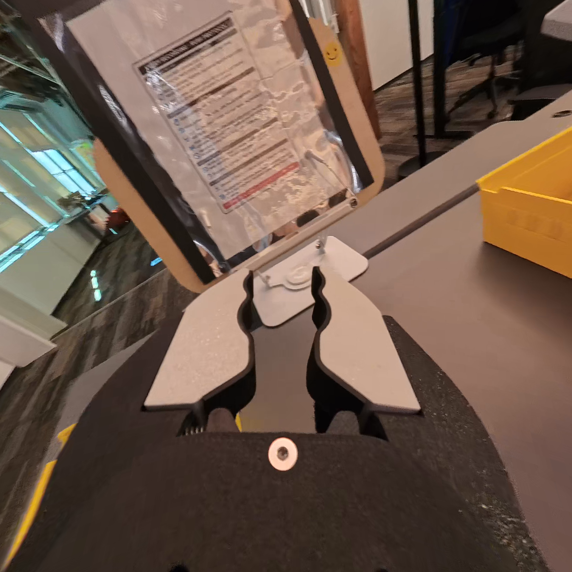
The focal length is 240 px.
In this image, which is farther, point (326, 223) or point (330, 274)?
point (326, 223)

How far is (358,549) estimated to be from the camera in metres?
0.038

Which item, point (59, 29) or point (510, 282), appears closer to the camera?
point (59, 29)

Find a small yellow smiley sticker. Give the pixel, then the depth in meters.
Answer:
(332, 54), 0.302 meters

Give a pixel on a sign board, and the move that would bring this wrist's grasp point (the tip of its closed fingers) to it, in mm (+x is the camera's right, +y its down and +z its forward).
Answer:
(216, 133), offset (-84, -180, 152)

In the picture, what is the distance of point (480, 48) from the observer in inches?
75.19

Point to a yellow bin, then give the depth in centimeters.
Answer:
[526,216], 28.8 centimeters

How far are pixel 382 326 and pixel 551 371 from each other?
11.05 inches

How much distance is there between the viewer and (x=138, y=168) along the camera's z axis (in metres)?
0.290

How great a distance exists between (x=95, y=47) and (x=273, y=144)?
0.203 meters

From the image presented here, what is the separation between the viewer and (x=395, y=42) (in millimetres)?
4020

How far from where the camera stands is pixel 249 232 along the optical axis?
0.331 metres

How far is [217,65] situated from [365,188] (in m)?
0.236

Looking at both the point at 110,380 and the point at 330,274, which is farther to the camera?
the point at 330,274

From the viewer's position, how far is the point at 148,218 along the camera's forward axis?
1.010 feet

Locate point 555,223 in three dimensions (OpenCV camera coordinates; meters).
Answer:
(0.295, -0.068, 0.263)

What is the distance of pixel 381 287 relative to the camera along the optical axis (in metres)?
0.393

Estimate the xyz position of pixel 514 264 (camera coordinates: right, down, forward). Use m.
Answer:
(0.313, -0.030, 0.329)

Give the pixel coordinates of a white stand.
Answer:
[306, 291]

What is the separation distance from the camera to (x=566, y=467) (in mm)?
193

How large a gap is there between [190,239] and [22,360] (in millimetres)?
3478
